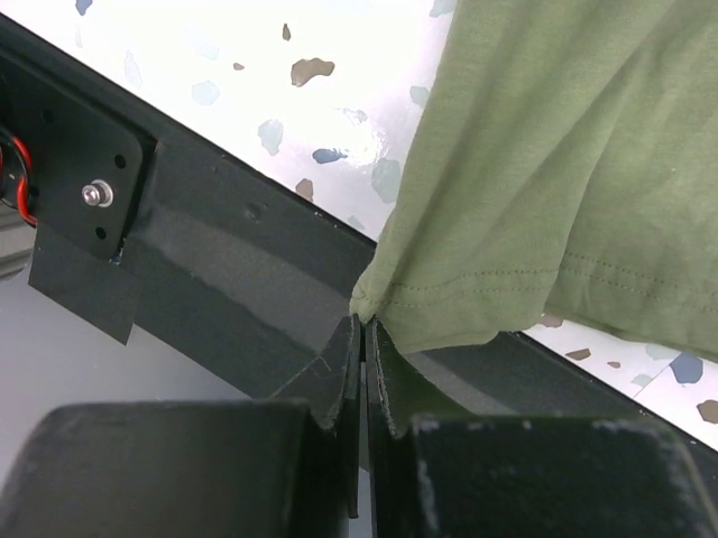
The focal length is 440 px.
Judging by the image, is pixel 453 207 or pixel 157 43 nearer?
pixel 453 207

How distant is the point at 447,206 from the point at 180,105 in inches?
5.06

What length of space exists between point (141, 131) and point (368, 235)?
0.377 ft

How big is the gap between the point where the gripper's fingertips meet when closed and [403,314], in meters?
0.028

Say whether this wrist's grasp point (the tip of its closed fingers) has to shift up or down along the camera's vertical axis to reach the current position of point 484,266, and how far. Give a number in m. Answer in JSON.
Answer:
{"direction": "up", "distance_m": 0.022}

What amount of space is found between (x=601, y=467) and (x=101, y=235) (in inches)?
9.64

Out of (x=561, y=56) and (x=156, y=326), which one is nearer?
(x=561, y=56)

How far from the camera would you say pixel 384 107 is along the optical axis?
0.175 meters

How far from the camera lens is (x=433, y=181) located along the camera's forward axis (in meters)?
0.153

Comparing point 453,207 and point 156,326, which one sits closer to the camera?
point 453,207

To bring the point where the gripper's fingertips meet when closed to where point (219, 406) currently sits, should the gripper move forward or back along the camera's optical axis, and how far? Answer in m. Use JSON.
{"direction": "back", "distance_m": 0.115}

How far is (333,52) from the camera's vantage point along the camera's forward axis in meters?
0.172

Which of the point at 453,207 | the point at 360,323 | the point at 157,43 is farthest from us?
the point at 157,43

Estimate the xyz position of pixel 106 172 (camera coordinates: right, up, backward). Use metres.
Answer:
(-0.123, 0.049, -0.204)

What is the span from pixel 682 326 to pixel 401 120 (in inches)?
5.38

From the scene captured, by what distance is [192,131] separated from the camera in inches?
7.79

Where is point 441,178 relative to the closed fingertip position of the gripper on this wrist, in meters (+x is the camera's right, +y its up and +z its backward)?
(0.027, 0.052, -0.006)

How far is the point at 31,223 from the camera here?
23.0cm

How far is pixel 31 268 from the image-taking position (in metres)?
0.244

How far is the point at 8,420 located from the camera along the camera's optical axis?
0.299m

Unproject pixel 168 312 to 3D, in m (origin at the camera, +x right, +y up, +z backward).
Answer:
(-0.105, -0.019, -0.231)

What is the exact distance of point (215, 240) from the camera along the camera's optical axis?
0.211 meters

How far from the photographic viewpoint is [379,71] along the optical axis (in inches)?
6.73

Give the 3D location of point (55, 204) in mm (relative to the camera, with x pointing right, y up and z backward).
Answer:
(-156, 36, -218)

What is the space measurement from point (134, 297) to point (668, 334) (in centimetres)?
25.1

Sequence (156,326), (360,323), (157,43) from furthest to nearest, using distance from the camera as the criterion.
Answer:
1. (156,326)
2. (157,43)
3. (360,323)

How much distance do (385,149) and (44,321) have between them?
0.227 m
